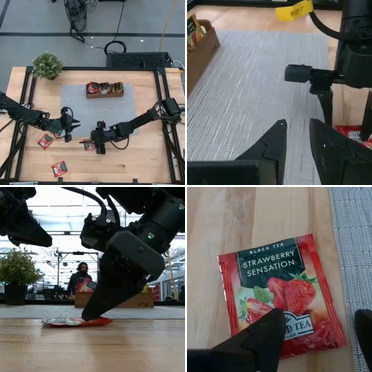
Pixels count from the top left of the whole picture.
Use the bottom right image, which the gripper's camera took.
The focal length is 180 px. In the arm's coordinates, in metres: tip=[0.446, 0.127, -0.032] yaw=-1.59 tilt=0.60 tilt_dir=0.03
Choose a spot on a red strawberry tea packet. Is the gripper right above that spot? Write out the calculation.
Red strawberry tea packet: pixel (282, 294)
Spot straight below the gripper: (320, 311)
Offset right in the image ≈ -0.023 m
Offset up in the image ≈ 0.011 m
Image right, in the arm's axes = (cos(yaw), sin(yaw)) = (cos(-1.59), sin(-1.59)) = (-0.019, -1.000)
Image up, in the arm's axes = (-sin(yaw), cos(yaw)) = (1.000, -0.019)
Move = offset right × image right + offset up × image up = -0.023 × (-0.019, -1.000) + 0.011 × (1.000, -0.019) = (0.011, 0.023) m
Goal = tip + move = (0.446, 0.127) + (0.011, 0.023) = (0.457, 0.150) m
Distance to move = √(0.011² + 0.023²) = 0.025 m
Lined up (within 0.02 m)? 0.025 ≥ 0.02, so no
